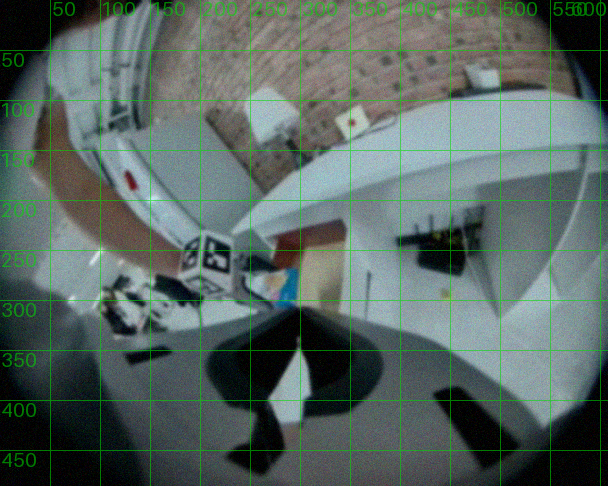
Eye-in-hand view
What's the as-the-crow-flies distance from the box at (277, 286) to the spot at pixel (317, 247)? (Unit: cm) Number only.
24.9
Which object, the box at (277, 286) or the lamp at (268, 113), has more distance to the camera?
lamp
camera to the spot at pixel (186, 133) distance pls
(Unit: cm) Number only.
61.1
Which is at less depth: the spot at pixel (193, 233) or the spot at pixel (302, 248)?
spot at pixel (302, 248)
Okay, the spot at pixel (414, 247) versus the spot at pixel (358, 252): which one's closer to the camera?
spot at pixel (358, 252)
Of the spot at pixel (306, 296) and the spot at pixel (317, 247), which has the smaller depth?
spot at pixel (306, 296)
